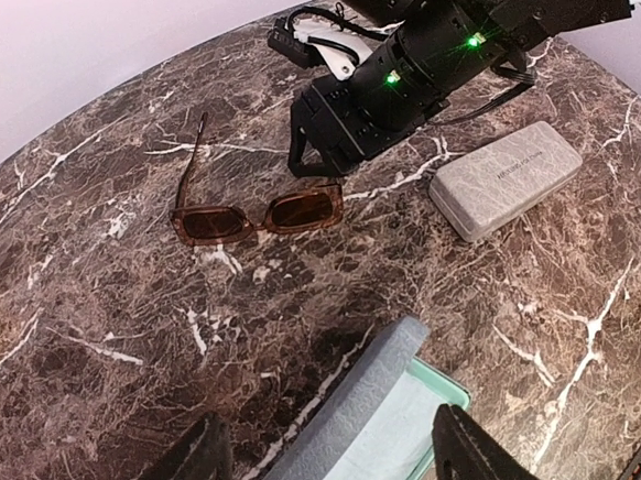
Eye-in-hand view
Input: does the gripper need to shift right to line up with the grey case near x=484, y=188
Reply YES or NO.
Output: YES
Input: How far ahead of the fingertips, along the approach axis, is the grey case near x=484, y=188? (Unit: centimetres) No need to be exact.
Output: 22
